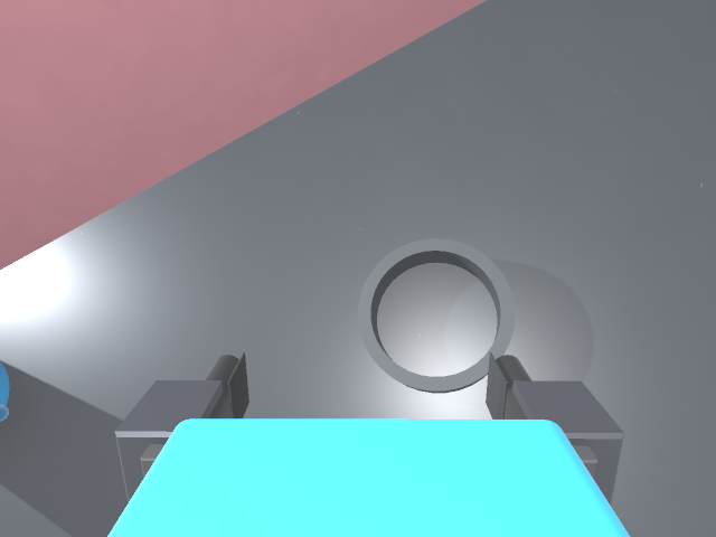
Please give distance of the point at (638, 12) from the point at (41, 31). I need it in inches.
23.6 inches
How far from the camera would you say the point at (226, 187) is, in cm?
36.3 centimetres
